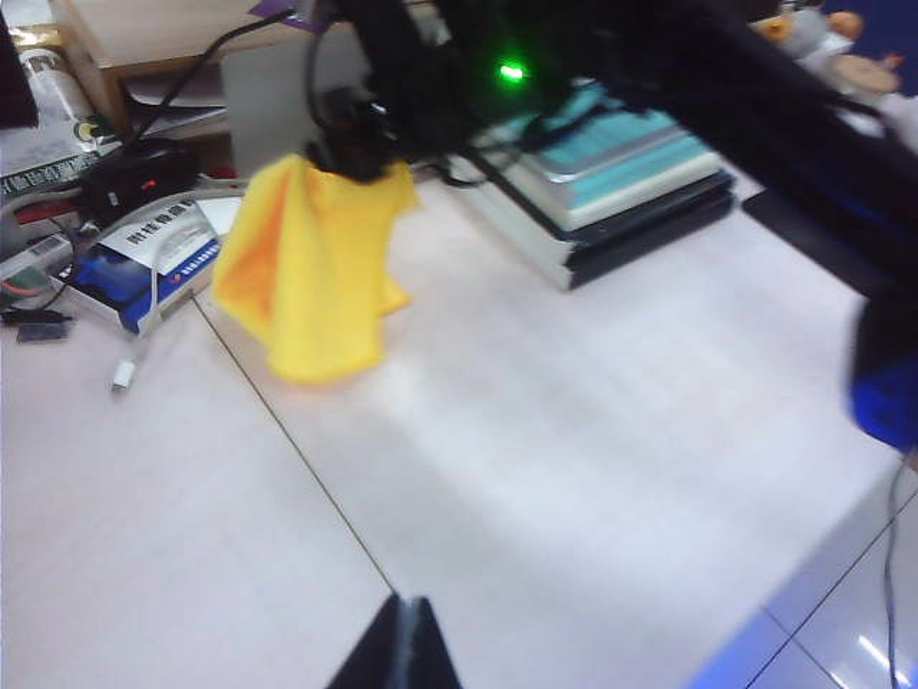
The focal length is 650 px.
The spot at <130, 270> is 2.4 centimeters above the work surface.
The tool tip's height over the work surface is 37.1 centimeters.
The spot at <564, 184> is 9.6 centimeters above the work surface.
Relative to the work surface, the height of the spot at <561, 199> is 7.9 centimeters.
